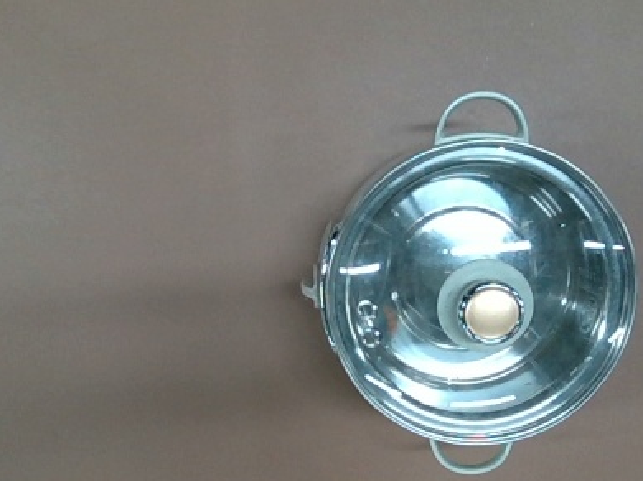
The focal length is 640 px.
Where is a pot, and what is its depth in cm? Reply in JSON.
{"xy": [474, 289], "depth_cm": 44.8}
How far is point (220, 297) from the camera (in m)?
0.629
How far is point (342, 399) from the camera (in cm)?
64.7
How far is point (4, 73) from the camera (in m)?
0.591
